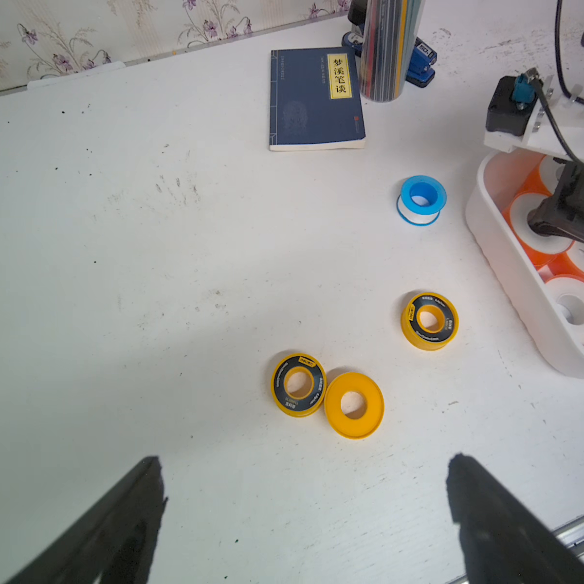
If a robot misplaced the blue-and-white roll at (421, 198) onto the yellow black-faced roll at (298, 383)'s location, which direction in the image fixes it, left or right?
right
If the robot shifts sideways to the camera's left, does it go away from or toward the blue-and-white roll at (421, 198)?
away from
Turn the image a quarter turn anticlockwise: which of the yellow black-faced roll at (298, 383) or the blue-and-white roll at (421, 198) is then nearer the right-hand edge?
the yellow black-faced roll
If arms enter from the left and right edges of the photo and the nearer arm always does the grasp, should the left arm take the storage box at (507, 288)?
no
